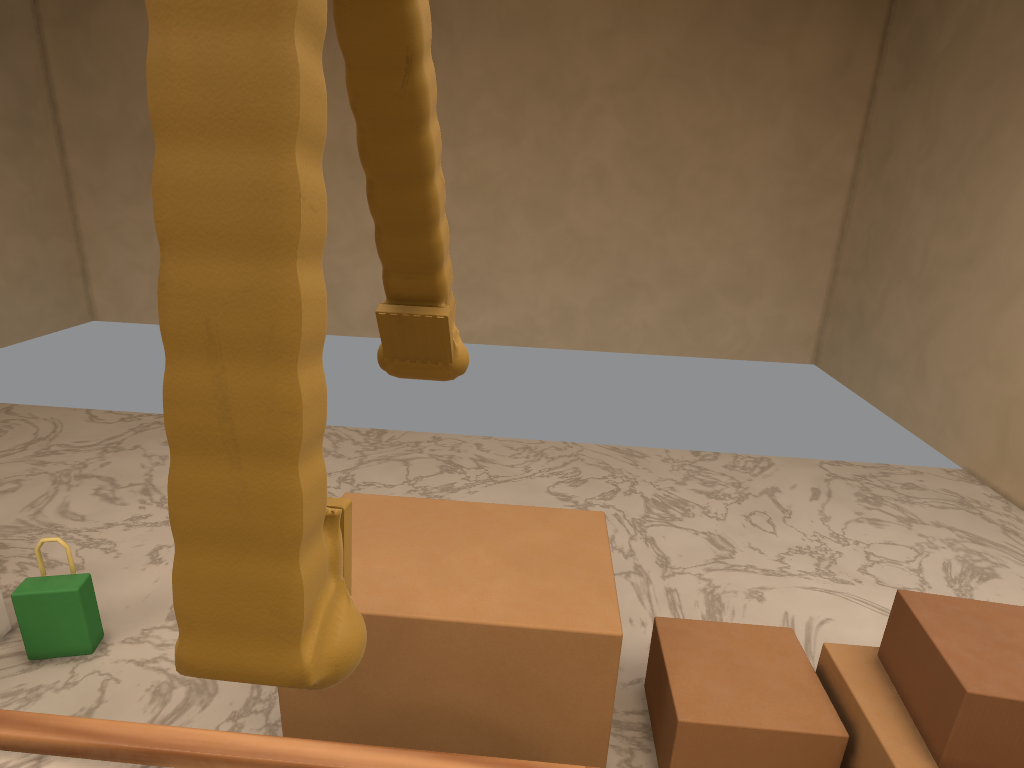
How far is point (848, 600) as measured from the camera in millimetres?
2380

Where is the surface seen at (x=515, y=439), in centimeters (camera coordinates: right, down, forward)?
(2.2, 34.9, 372.4)

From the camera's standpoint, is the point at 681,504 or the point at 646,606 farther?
the point at 681,504

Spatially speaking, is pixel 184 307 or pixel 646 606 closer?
pixel 184 307

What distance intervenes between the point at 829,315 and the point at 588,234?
233.3 cm

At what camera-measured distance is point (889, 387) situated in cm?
441.9

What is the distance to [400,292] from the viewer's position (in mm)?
258

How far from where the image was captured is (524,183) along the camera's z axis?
17.503ft

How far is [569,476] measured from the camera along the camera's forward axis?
3.29 meters

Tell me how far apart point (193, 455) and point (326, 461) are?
11.092 feet

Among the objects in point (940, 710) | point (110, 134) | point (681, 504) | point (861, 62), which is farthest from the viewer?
point (110, 134)

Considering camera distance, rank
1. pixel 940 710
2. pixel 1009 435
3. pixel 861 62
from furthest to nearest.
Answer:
1. pixel 861 62
2. pixel 1009 435
3. pixel 940 710

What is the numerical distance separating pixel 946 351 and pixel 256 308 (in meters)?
4.68

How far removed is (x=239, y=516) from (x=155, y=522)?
3.06m

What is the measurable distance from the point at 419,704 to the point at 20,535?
2168 millimetres

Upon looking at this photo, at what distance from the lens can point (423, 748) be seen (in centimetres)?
153.5

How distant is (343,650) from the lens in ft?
0.45

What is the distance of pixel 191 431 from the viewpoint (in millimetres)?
118

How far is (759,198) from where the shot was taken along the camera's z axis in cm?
523.7

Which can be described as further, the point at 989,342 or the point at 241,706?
the point at 989,342

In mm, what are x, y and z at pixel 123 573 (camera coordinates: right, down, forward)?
(-1537, 750, 2343)

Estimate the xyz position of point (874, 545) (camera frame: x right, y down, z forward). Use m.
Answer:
(1.694, 0.755, 2.766)

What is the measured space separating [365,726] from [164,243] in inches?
67.23
